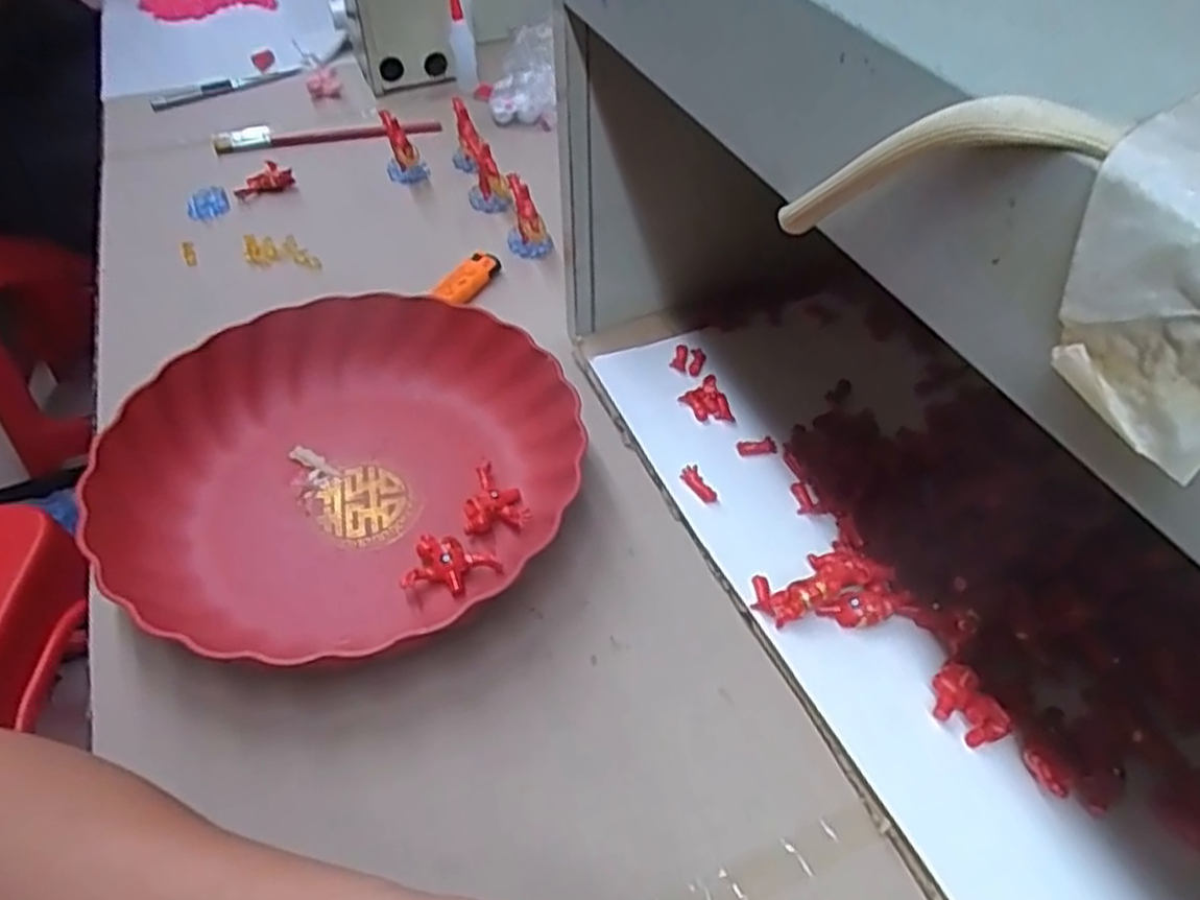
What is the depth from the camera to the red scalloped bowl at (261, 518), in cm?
45.5
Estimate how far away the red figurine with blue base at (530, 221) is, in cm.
63.6
